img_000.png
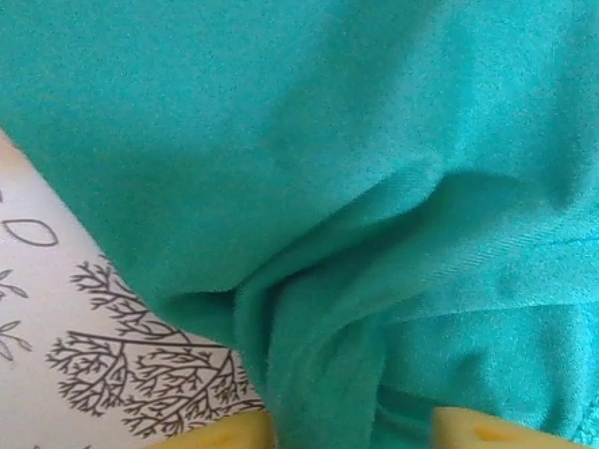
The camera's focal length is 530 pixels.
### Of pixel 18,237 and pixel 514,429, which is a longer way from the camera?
pixel 18,237

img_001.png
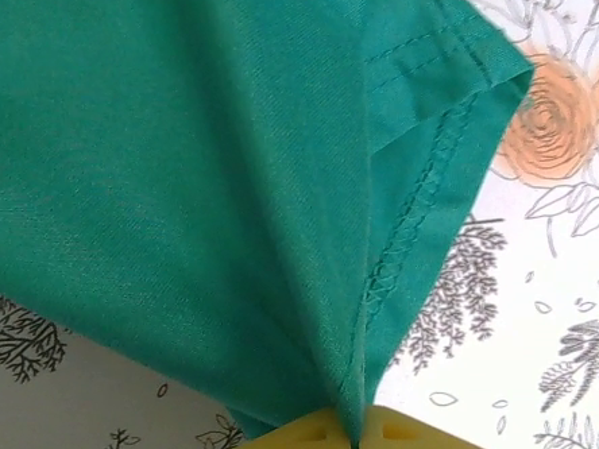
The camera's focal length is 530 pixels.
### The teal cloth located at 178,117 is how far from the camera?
4.2 inches

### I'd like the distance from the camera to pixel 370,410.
3.4 inches

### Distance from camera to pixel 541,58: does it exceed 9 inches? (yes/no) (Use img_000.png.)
no

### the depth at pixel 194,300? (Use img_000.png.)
3.8 inches

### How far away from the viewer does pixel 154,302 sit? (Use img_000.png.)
3.9 inches

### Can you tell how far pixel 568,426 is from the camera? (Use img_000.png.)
4.1 inches

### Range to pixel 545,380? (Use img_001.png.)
5.6 inches

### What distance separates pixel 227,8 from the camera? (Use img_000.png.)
3.7 inches

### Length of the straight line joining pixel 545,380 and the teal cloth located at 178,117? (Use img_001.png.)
4.7 inches

